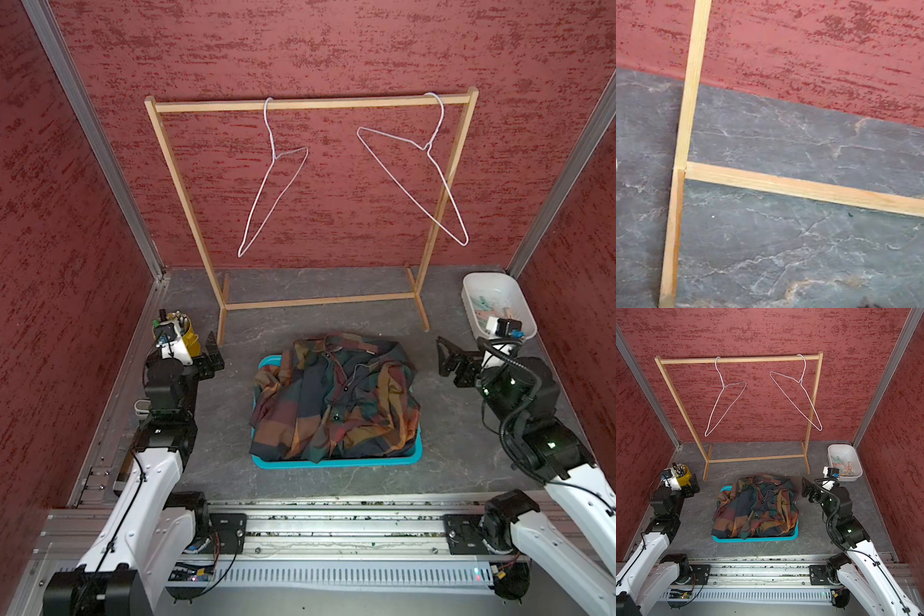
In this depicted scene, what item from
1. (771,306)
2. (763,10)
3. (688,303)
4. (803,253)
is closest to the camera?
(688,303)

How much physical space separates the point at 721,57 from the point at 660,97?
109 millimetres

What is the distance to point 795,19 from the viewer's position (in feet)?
1.682

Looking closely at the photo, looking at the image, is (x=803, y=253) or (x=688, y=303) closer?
(x=688, y=303)

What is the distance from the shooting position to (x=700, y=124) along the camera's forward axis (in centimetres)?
47.7

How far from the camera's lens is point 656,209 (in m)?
0.369

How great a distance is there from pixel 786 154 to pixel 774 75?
13.3 centimetres

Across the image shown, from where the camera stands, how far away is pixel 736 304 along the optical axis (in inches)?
13.22

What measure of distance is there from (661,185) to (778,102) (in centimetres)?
22.6

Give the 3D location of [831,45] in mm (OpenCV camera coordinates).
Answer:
(76, -135, 539)

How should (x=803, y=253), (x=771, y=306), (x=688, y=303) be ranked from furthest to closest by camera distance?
(x=803, y=253), (x=771, y=306), (x=688, y=303)

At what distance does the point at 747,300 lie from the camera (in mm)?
343

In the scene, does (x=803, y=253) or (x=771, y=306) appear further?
(x=803, y=253)

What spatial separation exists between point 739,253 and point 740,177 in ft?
0.245

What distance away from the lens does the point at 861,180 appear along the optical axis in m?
0.496

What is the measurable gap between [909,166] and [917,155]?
3.1 centimetres

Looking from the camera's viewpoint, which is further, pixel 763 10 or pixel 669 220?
pixel 763 10

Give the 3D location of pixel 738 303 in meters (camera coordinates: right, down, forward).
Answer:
(-0.029, 0.113, 0.337)

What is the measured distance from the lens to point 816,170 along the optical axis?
48.3cm

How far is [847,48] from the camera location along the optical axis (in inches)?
21.41

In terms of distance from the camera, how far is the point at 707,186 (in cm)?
41.2

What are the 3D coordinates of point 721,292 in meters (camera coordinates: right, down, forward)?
(-0.043, 0.107, 0.338)

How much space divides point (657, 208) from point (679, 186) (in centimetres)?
3.0
